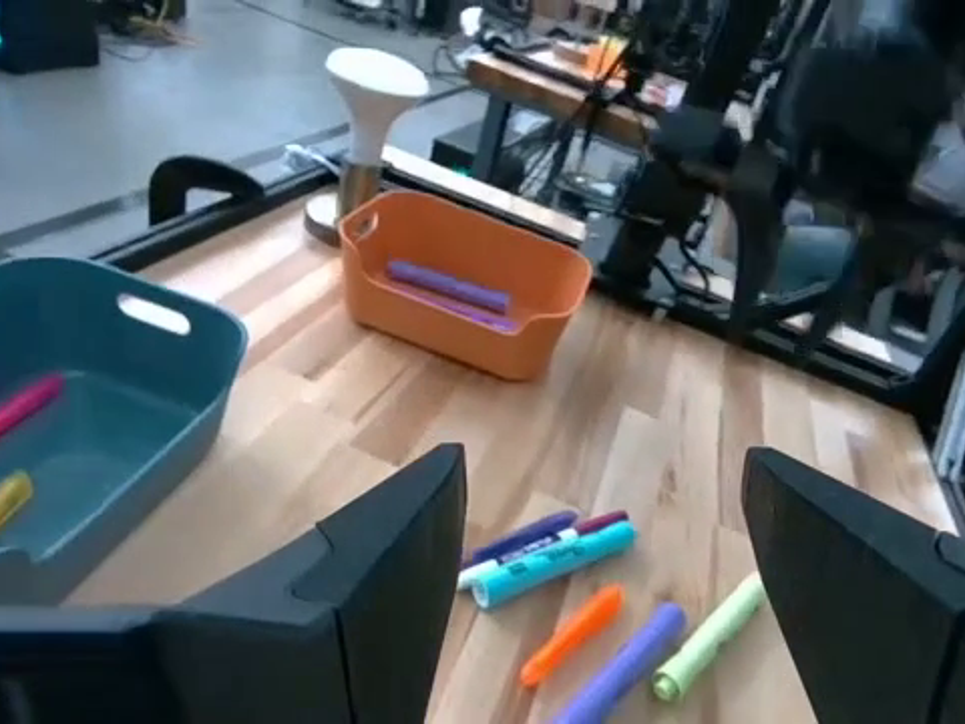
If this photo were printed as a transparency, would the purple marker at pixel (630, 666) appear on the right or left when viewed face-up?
right

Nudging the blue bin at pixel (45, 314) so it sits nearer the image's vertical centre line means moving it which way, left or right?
right

